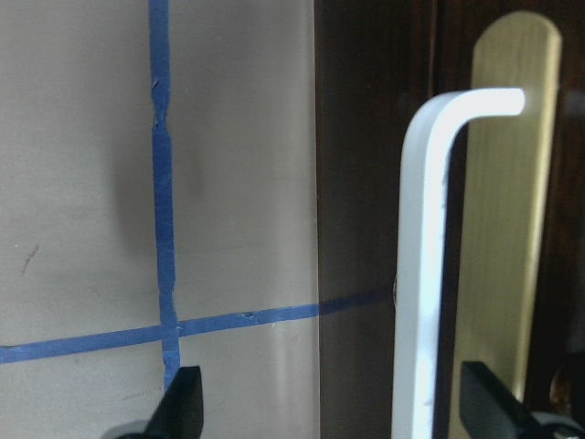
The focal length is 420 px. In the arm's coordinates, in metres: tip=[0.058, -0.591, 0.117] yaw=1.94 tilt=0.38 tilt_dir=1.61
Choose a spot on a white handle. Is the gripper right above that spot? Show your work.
White handle: pixel (420, 275)
Going straight down, the gripper lands at: (248, 272)
Gap right in the picture ~ 0.012 m
Gap up in the picture ~ 0.049 m
Picture right, in the arm's axes = (cos(yaw), sin(yaw)) = (cos(1.94), sin(1.94)) = (-0.361, 0.933)
Picture up, in the arm's axes = (-sin(yaw), cos(yaw)) = (-0.933, -0.361)
Move = gap right * picture right + gap up * picture up = 0.012 * (-0.361, 0.933) + 0.049 * (-0.933, -0.361) = (-0.050, -0.006) m
Target = tip + move = (0.058, -0.591) + (-0.050, -0.006) = (0.008, -0.597) m
Length of the move = sqrt((-0.050)**2 + (-0.006)**2) = 0.050 m
Lined up (within 0.02 m)? 0.050 >= 0.02, so no
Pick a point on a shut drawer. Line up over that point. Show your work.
Shut drawer: pixel (361, 183)
Going straight down, the gripper lands at: (248, 272)
Gap right in the picture ~ 0.044 m
Gap up in the picture ~ 0.062 m
Picture right, in the arm's axes = (cos(yaw), sin(yaw)) = (cos(1.94), sin(1.94)) = (-0.361, 0.933)
Picture up, in the arm's axes = (-sin(yaw), cos(yaw)) = (-0.933, -0.361)
Move = gap right * picture right + gap up * picture up = 0.044 * (-0.361, 0.933) + 0.062 * (-0.933, -0.361) = (-0.074, 0.019) m
Target = tip + move = (0.058, -0.591) + (-0.074, 0.019) = (-0.016, -0.572) m
Length of the move = sqrt((-0.074)**2 + 0.019**2) = 0.076 m
Lined up before moving (within 0.02 m)? 0.076 >= 0.02, so no
